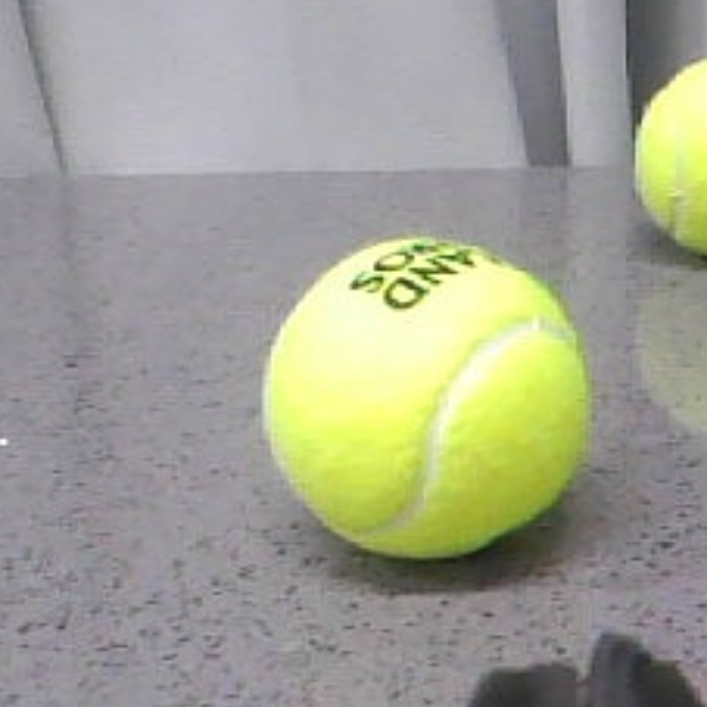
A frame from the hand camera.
Grasp planning: width of the tennis ball near <428, 384>? 2.6 in
Estimate depth: the tennis ball near <428, 384>. 11.6 in
